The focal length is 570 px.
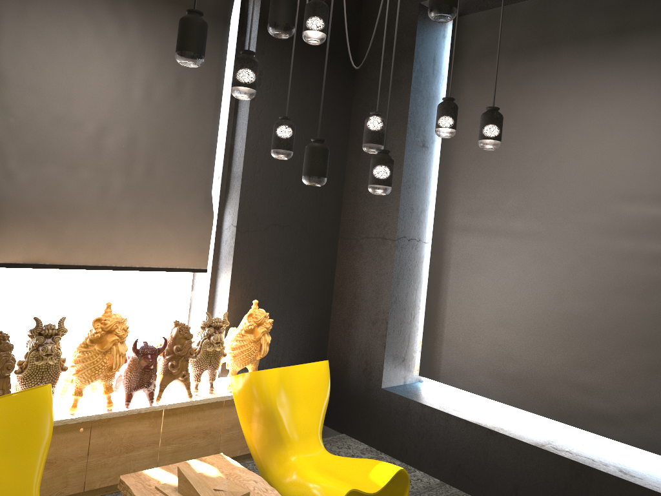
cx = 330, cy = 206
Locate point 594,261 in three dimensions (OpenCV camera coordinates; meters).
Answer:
(1.82, 0.38, 3.92)

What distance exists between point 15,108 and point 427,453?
3705 mm

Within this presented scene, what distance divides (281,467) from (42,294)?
6.76 feet

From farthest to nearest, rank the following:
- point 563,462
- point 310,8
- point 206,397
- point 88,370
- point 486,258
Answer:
point 486,258 > point 206,397 > point 563,462 > point 88,370 > point 310,8

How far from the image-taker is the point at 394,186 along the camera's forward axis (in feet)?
15.6

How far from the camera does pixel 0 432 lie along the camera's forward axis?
8.04 feet

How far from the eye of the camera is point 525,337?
13.9ft

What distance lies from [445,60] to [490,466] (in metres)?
3.27

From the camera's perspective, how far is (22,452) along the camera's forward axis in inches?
98.6

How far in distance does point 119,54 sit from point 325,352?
118 inches

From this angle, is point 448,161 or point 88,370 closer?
point 88,370

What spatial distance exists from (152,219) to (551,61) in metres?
3.21

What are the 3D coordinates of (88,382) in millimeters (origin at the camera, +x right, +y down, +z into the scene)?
(-1405, 1016, 3309)

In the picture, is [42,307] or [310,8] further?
[42,307]

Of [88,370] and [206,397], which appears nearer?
[88,370]

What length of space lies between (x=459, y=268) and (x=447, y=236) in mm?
300

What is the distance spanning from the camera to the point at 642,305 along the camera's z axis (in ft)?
12.1

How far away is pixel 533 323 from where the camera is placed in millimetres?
4203

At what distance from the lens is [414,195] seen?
4.82 metres

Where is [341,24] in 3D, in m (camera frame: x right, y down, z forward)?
(0.10, -1.63, 5.10)

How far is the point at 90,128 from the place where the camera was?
3.89 meters

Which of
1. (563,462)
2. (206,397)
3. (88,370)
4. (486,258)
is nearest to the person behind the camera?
(88,370)

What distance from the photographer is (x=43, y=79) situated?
367 centimetres
